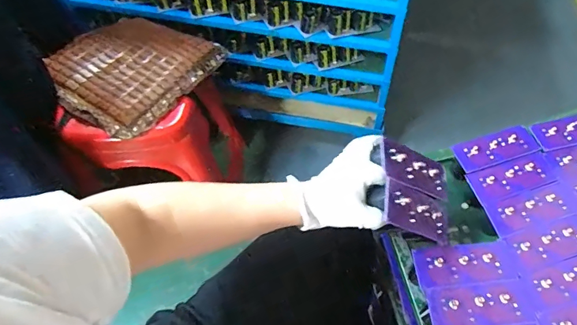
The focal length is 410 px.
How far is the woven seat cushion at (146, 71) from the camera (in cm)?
90.8
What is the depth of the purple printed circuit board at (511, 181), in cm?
63.9
